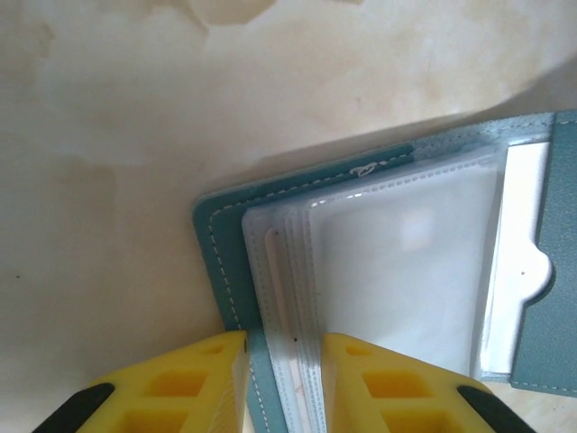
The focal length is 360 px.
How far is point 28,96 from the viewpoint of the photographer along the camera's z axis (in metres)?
0.06

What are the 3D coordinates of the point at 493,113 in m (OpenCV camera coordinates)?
(0.060, -0.030, 0.100)

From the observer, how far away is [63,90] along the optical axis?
0.07 metres

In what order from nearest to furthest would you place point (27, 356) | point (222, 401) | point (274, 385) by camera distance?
1. point (222, 401)
2. point (27, 356)
3. point (274, 385)

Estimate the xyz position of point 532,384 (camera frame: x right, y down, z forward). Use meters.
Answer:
(0.095, 0.063, 0.133)

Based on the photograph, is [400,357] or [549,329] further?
[549,329]

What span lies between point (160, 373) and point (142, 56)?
61mm

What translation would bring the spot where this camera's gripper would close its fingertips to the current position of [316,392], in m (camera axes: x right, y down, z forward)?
(0.009, 0.016, 0.009)

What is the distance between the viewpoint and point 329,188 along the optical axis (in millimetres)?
83

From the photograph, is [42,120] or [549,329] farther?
[549,329]

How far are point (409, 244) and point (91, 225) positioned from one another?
0.08m

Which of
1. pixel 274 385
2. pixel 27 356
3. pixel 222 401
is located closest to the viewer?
pixel 222 401

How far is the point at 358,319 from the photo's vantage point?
95mm

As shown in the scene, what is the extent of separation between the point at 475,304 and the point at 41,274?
0.385 ft

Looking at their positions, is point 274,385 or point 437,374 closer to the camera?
point 437,374

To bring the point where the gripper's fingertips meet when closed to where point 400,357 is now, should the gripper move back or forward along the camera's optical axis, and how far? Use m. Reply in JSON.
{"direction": "back", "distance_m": 0.020}

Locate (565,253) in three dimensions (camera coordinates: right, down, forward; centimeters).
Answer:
(8.5, 1.0, 10.6)

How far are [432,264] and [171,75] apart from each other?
8.0 centimetres

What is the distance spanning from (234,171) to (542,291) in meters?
0.11

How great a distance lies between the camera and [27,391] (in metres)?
0.08

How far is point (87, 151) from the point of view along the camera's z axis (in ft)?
0.23

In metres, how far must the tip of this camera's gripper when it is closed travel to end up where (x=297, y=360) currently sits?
0.006

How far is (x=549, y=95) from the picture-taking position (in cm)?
10.5

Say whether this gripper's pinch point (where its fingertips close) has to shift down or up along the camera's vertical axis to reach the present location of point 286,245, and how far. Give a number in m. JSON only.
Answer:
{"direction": "up", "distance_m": 0.028}

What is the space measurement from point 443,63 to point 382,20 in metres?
0.02

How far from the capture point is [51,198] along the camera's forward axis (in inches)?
2.77

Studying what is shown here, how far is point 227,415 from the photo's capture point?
65mm
